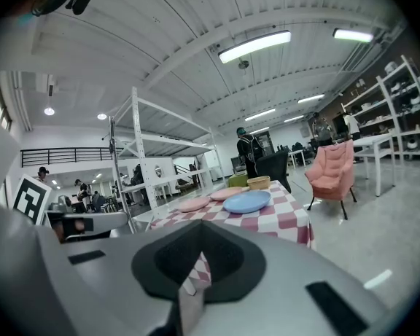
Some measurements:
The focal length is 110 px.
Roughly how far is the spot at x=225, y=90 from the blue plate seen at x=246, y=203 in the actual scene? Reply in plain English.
The vector from the spot at x=225, y=90 to the blue plate seen at x=246, y=203 has a length of 9.8 feet.

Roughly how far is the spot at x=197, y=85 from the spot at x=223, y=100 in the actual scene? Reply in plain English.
The vector from the spot at x=197, y=85 to the spot at x=223, y=100 has a length of 3.4 feet.

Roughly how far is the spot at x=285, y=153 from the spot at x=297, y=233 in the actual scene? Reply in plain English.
The vector from the spot at x=285, y=153 to the spot at x=297, y=233 has a length of 4.0 feet.

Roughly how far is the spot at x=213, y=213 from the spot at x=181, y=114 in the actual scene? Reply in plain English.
The vector from the spot at x=213, y=213 to the spot at x=181, y=114 has a length of 8.7 feet.

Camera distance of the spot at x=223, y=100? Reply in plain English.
The distance between the lens and the spot at x=223, y=100 is 9.5 feet.

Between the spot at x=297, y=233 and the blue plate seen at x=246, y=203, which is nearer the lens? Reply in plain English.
Measured from the camera, the closer of the blue plate seen at x=246, y=203 and the spot at x=297, y=233 is the spot at x=297, y=233.

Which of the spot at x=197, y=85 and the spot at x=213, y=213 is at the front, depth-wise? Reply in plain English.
Weighing the spot at x=197, y=85 against the spot at x=213, y=213 for camera distance, the nearer is the spot at x=213, y=213.

